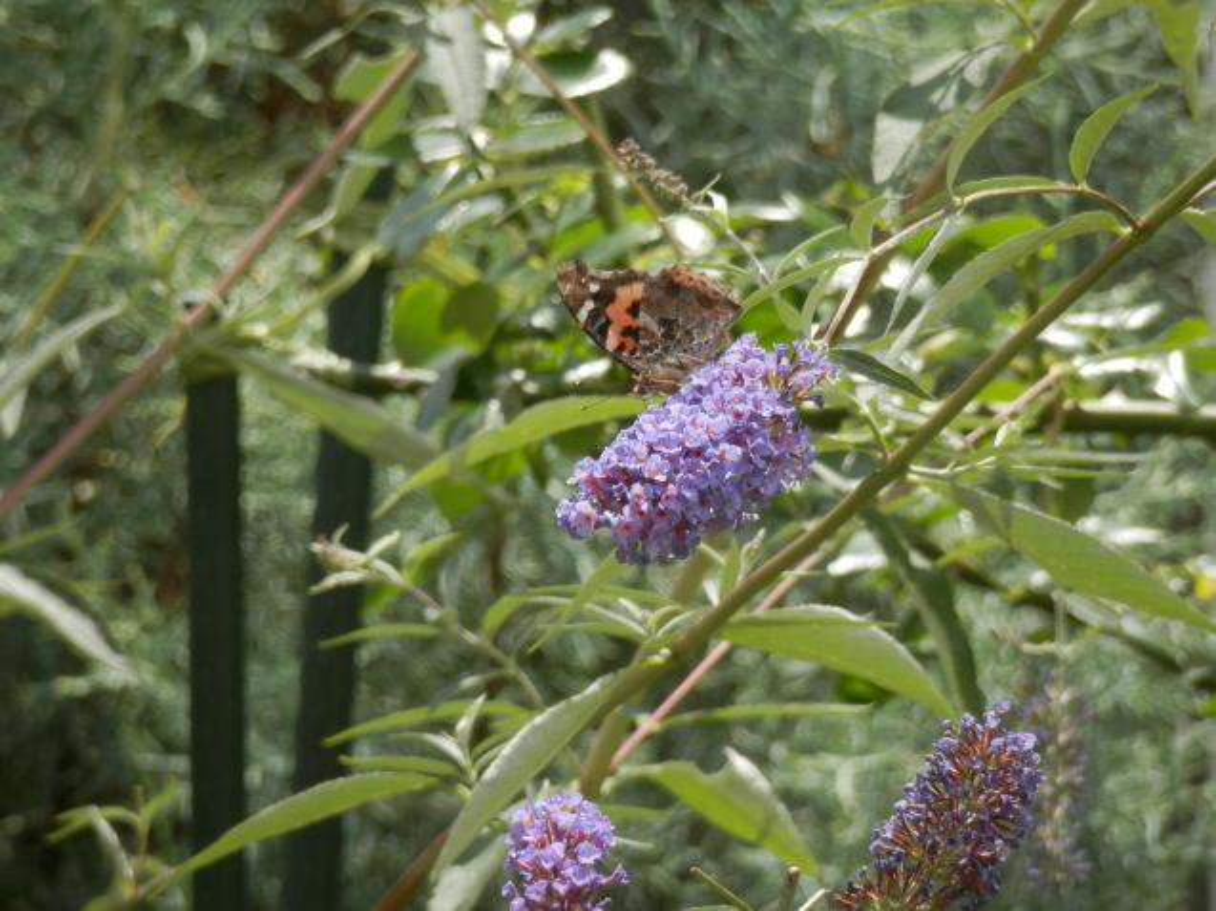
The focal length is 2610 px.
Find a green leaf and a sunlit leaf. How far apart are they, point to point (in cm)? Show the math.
Green leaf: pixel (302, 814), depth ≈ 71.5 cm
Sunlit leaf: pixel (1077, 558), depth ≈ 66.4 cm
Difference in the image plane ≈ 21.5 cm
Depth difference = 71.5 - 66.4 = 5.1 cm
Distance = sqrt(difference in the image plane^2 + depth difference^2) = sqrt(21.5^2 + 5.1^2) = 22.1 cm
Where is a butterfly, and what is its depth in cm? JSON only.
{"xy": [651, 319], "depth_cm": 74.7}
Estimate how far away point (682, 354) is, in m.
0.730
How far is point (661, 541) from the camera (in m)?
0.615
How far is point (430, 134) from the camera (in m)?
0.968
